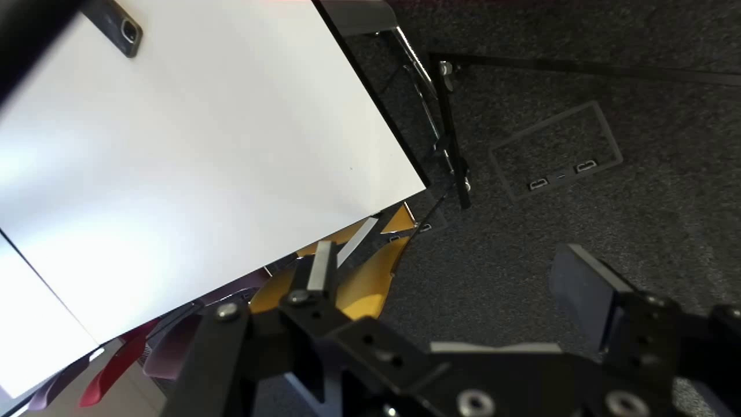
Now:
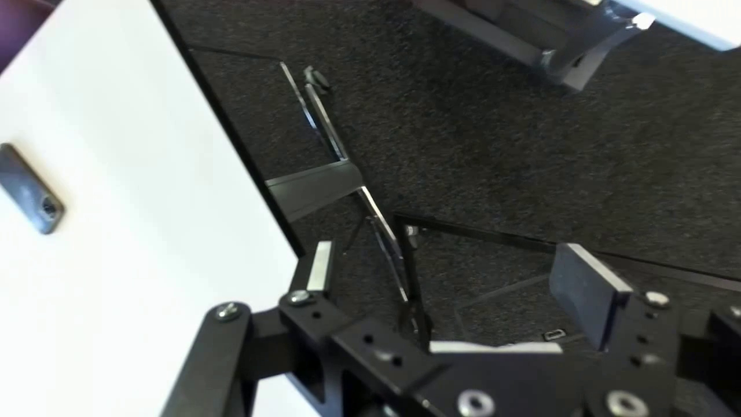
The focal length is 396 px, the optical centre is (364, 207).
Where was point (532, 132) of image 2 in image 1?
out of view
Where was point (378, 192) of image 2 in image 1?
[413, 39]
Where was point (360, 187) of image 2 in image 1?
[395, 28]
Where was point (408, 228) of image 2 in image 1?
[443, 66]
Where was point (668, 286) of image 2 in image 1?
[708, 104]
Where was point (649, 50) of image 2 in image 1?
out of view
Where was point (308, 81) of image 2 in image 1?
out of view
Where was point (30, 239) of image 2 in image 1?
[119, 66]
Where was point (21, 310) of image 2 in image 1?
[122, 133]
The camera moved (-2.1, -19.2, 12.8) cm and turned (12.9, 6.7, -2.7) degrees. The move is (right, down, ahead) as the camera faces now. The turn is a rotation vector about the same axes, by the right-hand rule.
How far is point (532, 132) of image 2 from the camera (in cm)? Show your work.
In image 1: out of view, so can't triangulate
Estimated depth ≈ 108.1 cm
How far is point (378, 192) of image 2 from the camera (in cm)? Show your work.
In image 1: (413, 39)
Lens distortion: small
Without the rotation = (413, 39) rotated by (-12.9, -6.7, 2.7) degrees = (370, 139)
Shift in y = 139 - 192 = -53 px
Pixels from centre = 139 - 207 = -68 px
Depth = (focal length · move down - pixels from centre · move ahead) / shift = (396 · (-19.2) - (-68) · 12.8) / (-53) = (-7603.2 - (-870.4)) / (-53) = -6732.8 / (-53) = 127.0 cm
